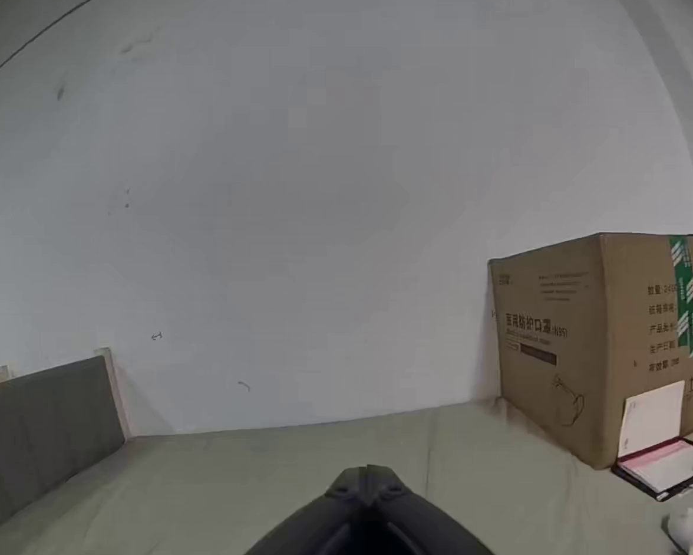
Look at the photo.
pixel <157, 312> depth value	1166 mm.
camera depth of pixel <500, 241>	1130 mm.
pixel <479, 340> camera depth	1116 mm.
